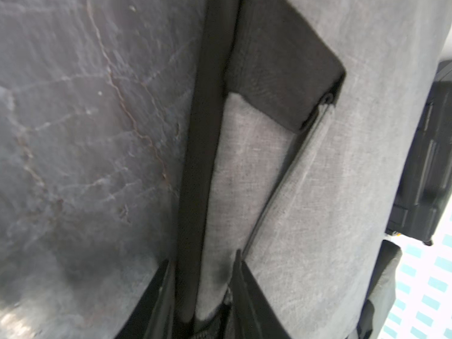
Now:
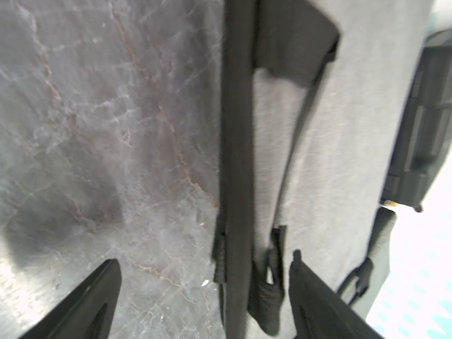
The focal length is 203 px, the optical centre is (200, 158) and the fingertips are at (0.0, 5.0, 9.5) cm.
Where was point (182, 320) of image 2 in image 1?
out of view
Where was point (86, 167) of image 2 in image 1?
[74, 257]
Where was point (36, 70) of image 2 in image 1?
[12, 155]
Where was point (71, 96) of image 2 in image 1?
[56, 180]
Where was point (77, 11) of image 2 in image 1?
[68, 81]
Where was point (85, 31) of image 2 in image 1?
[76, 102]
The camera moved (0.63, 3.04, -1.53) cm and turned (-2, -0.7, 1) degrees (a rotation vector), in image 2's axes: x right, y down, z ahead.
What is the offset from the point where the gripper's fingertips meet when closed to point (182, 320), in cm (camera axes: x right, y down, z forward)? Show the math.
In image 1: out of view, so can't triangulate
Depth by eye ≈ 15.9 cm
Right of the camera ≈ -1.4 cm
Down from the camera ≈ 12.0 cm
From the fingertips = (right, down, depth) - fingertips = (-1.4, 12.0, 15.9) - (0.0, 5.0, 9.5) = (-1.4, 7.0, 6.4) cm
Between the fingers? no
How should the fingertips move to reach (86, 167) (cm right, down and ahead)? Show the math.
In image 1: (74, 257)
Lens distortion: small
Without the rotation = (74, 257) rotated by (2, 0.7, -1) degrees = (81, 250)
Parallax in y = 250 - 167 = 83 px
Pixels from centre = 250 - 158 = 92 px
Depth = (focal length × move down - pixels from centre × move ahead) / parallax = (203 × 3.04 - 92 × (-1.53)) / 83 = (617.12 - (-140.76)) / 83 = 757.88 / 83 = 9.1 cm
Right of the camera = (x - centre x) × depth / focal length = (86 - 200) × 9.1 / 203 = -5.1 cm
Down from the camera = (y - centre y) × depth / focal length = (167 - 158) × 9.1 / 203 = 0.4 cm
From the fingertips = (right, down, depth) - fingertips = (-5.1, 0.4, 9.1) - (0.0, 5.0, 9.5) = (-5.1, -4.6, -0.4) cm
Between the fingers? no
